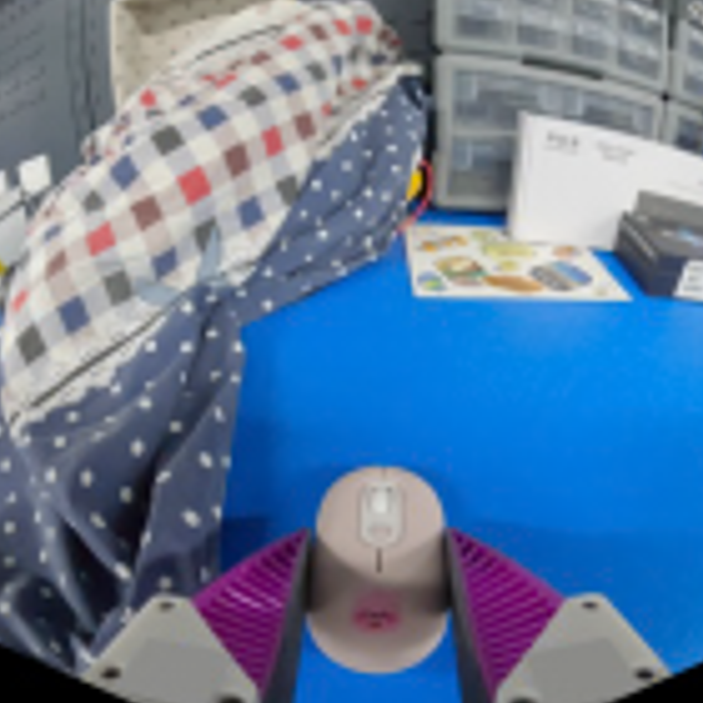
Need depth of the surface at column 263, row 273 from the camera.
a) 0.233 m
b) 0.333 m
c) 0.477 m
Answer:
b)
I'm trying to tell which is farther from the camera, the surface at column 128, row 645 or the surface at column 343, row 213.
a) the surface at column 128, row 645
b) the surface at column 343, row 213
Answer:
b)
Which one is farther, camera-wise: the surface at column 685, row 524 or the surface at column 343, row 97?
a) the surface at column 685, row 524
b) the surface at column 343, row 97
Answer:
b)
